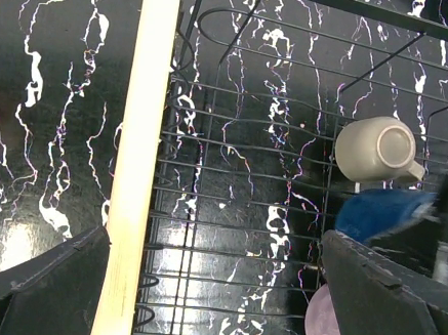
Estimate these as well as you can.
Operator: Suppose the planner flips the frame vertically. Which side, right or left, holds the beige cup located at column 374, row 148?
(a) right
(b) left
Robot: a
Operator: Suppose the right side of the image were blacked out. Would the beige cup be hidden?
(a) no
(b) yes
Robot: b
